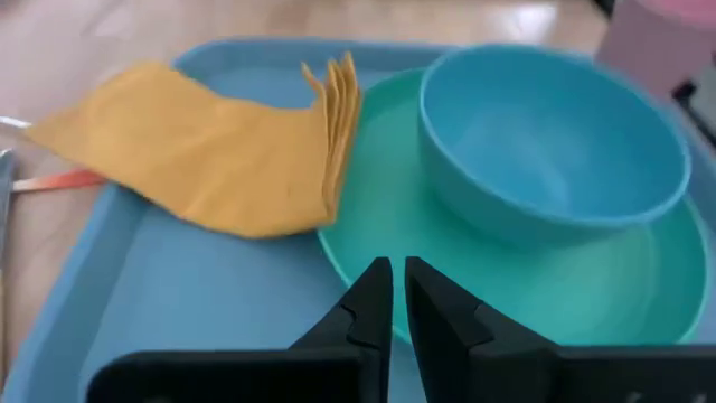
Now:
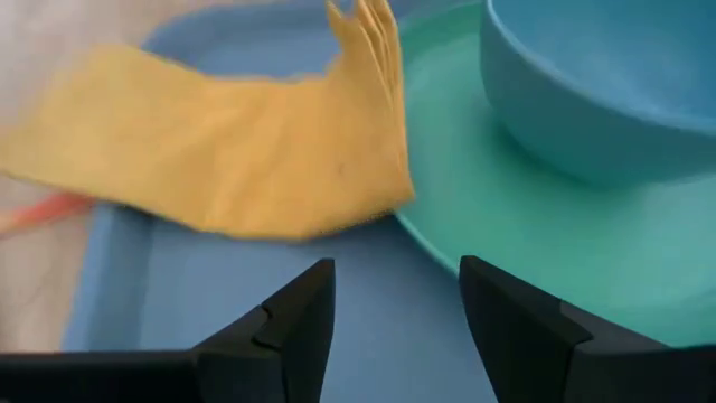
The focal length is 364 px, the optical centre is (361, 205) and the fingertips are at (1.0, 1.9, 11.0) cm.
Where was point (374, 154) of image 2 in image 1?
[309, 184]
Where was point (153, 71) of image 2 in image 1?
[175, 85]
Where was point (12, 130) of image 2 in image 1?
[59, 117]
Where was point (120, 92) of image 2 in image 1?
[144, 99]
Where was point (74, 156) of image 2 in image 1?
[99, 144]
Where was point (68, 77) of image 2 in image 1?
[109, 83]
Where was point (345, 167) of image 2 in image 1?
[292, 190]
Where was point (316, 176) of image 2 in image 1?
[275, 190]
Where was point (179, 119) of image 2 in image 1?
[187, 126]
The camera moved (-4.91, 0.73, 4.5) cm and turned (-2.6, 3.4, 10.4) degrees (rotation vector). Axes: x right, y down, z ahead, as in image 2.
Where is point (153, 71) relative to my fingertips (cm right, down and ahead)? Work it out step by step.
Same point in image 1: (175, 85)
Lens distortion: small
Corrected for the turn = (175, 85) rotated by (2.6, -3.4, -10.4) degrees = (123, 102)
Parallax in y = 102 - 71 = 31 px
Pixels from centre = 102 - 205 = -103 px
Depth = (focal length · move down - pixels from centre · move ahead) / parallax = (364 · 0.73 - (-103) · 4.5) / 31 = (265.72 - (-463.5)) / 31 = 729.22 / 31 = 23.5 cm
Right of the camera ≈ -13.6 cm
Down from the camera ≈ -8.8 cm
Offset = (right, down, depth) - fingertips = (-13.6, -8.8, 23.5) - (1.0, 1.9, 11.0) = (-14.6, -10.7, 12.5) cm
Between the fingers? no
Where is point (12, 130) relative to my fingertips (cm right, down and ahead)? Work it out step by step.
Same point in image 1: (59, 117)
Lens distortion: small
Corrected for the turn = (59, 117) rotated by (2.6, -3.4, -10.4) degrees = (4, 156)
Parallax in y = 156 - 130 = 26 px
Pixels from centre = 156 - 205 = -49 px
Depth = (focal length · move down - pixels from centre · move ahead) / parallax = (364 · 0.73 - (-49) · 4.5) / 26 = (265.72 - (-220.5)) / 26 = 486.22 / 26 = 18.7 cm
Right of the camera ≈ -18.1 cm
Down from the camera ≈ -3.9 cm
Offset = (right, down, depth) - fingertips = (-18.1, -3.9, 18.7) - (1.0, 1.9, 11.0) = (-19.1, -5.8, 7.7) cm
Between the fingers? no
